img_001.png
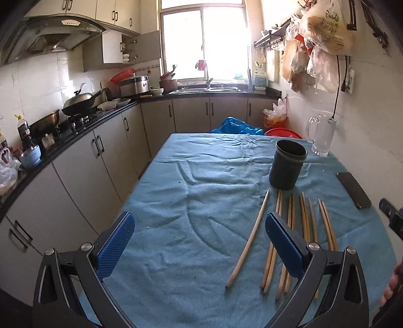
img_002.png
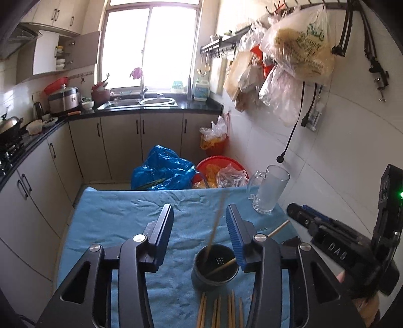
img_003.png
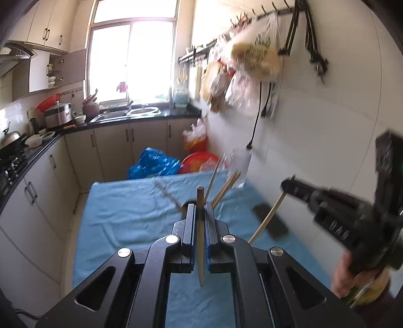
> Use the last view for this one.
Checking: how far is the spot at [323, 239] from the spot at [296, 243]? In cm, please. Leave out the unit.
17.9
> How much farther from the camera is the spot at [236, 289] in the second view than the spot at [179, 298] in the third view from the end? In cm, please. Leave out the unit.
10.5
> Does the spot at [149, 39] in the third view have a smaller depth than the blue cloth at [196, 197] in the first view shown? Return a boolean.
false
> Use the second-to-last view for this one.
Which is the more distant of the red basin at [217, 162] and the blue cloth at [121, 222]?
red basin
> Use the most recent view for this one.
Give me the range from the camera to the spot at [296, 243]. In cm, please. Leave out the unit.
40.0
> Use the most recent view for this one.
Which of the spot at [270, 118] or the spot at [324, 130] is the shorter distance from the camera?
spot at [324, 130]
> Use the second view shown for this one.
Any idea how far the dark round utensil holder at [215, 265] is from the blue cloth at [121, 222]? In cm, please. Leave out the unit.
28.0
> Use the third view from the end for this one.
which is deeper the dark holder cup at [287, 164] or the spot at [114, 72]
spot at [114, 72]
